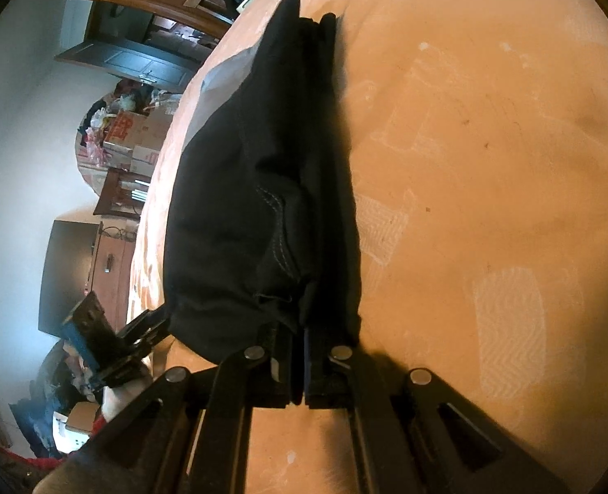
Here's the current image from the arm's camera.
### What distance separates the spot located at (141, 68) from the camera?
Roughly 1.589 meters

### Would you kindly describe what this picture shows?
A black gripper is holding a folded black cloth item on an orange patterned sheet, with another gripper and a cluttered room in the background.

### The spot at pixel (274, 154): less than 0.2 meters from camera? Answer yes or no.
Yes

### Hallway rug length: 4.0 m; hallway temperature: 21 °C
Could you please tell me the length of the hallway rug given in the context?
4.0 m

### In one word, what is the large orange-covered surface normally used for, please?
Sleeping

### Looking at this photo, what's the depth of the spot at pixel (99, 126)?
Roughly 1.344 meters

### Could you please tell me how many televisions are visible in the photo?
One television

